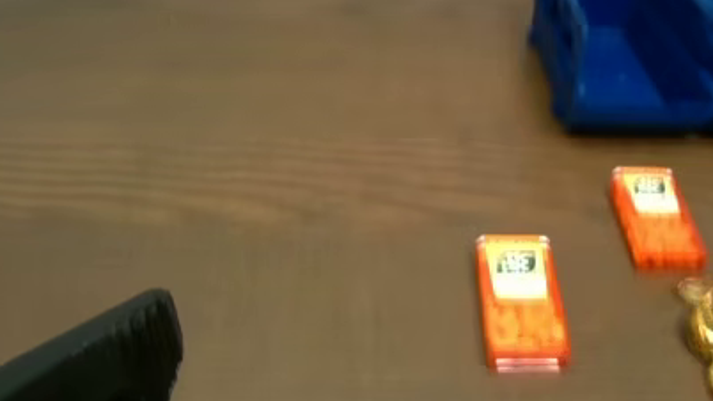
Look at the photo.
**I'm wondering whether the orange box at (x=524, y=304) is less wide than 2.1 cm. Return a boolean.**
false

**What distance is the orange box at (x=524, y=304) from the camera at? Reply in plain English.**
27.3 cm or so.

**How long is the orange box at (x=524, y=304), as best you can tell? Reply in plain English.**
Maybe 6.8 cm.

